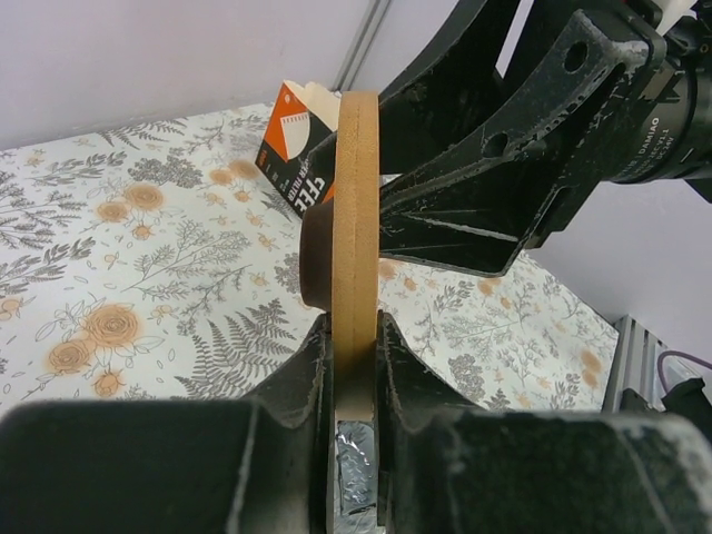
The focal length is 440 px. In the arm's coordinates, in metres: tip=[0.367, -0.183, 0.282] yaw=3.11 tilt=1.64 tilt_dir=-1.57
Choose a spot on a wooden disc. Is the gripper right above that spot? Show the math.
Wooden disc: pixel (354, 267)
Spot straight below the gripper: (222, 526)
Gap right in the image ~ -0.016 m (as if seen from straight overhead; perspective puts the point's pixel right of the landing spot)
Gap up in the image ~ -0.013 m (as if seen from straight overhead; perspective puts the point's pixel above the landing spot)
Image right, in the arm's axes = (cos(yaw), sin(yaw)) = (cos(3.11), sin(3.11)) = (-1.000, 0.032)
Image up, in the arm's axes = (-sin(yaw), cos(yaw)) = (-0.032, -1.000)
Move = gap right * image right + gap up * image up = -0.016 * (-1.000, 0.032) + (-0.013) * (-0.032, -1.000) = (0.016, 0.012) m
Target = tip + move = (0.367, -0.183) + (0.016, 0.012) = (0.383, -0.171) m
Length of the move = sqrt(0.016**2 + 0.012**2) = 0.02000 m
Lined up (within 0.02 m)? 0.02000 >= 0.02, so no
